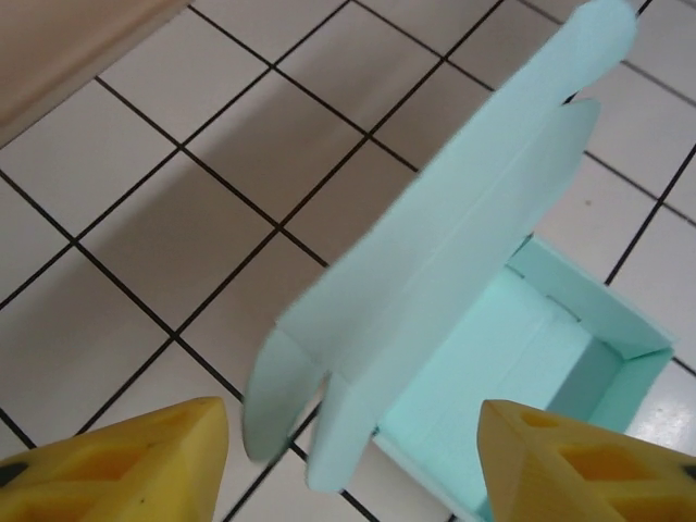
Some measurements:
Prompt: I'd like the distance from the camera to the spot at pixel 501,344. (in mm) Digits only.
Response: 281

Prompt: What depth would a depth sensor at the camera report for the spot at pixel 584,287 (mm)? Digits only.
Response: 261

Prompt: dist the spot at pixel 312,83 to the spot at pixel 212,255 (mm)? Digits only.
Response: 160

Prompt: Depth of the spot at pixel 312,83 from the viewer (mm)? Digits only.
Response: 343

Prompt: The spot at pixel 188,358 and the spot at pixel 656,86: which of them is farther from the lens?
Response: spot at pixel 656,86

